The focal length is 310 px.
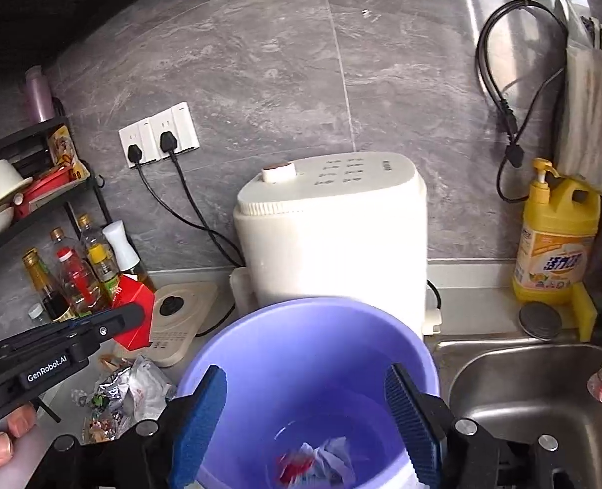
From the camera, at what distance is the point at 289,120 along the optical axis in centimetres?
44.4

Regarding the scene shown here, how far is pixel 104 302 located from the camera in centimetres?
55.8

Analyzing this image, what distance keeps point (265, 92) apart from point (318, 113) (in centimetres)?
8.9

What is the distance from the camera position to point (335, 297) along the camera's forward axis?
0.27 meters

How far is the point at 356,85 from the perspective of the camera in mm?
396

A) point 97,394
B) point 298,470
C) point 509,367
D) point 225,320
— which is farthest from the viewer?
point 225,320

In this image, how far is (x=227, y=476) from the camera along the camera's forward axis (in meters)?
0.18

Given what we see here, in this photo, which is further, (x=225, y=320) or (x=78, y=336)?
(x=225, y=320)

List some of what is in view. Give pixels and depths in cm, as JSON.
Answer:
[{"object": "purple bucket", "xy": [254, 341], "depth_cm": 27.1}]

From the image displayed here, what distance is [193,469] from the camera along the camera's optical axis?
67mm

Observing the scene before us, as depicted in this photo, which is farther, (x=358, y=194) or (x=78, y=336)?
(x=358, y=194)

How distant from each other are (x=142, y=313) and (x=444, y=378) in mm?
353

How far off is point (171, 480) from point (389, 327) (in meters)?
0.20

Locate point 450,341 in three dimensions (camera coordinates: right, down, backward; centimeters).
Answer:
(21.4, 13.2, -38.2)

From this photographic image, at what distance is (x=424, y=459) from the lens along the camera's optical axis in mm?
64

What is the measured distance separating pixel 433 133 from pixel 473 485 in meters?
0.45

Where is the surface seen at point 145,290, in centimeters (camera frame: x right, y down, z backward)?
(-11.3, 3.1, -20.0)

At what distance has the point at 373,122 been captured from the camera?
1.369 ft
